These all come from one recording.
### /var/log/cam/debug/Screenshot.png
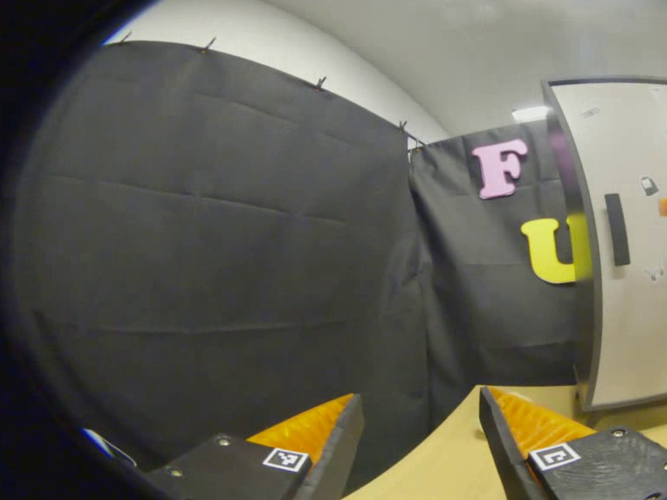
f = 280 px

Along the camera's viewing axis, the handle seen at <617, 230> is 26 centimetres out.
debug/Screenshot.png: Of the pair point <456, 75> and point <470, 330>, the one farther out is point <456, 75>.
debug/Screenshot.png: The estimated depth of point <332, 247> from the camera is 90 centimetres.
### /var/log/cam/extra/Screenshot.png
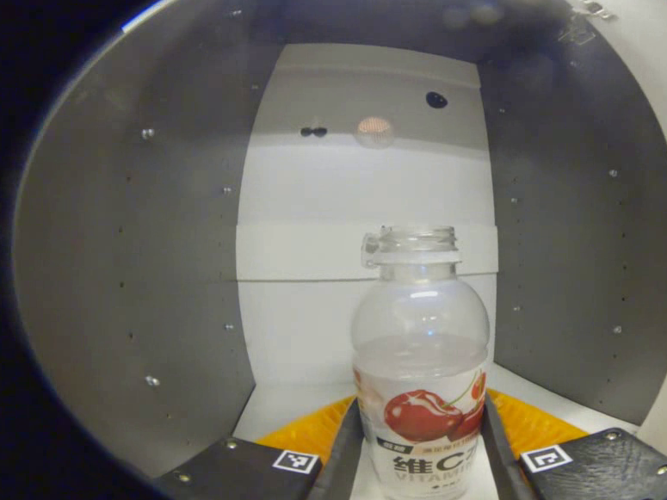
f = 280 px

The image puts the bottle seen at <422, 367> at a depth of 9 centimetres.
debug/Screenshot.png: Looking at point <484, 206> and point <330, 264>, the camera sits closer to point <330, 264>.
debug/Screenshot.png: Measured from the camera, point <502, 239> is 95 centimetres away.
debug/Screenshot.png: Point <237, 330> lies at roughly 65 centimetres from the camera.
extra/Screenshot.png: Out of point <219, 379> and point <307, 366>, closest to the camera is point <219, 379>.
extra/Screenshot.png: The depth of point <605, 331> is 14 centimetres.
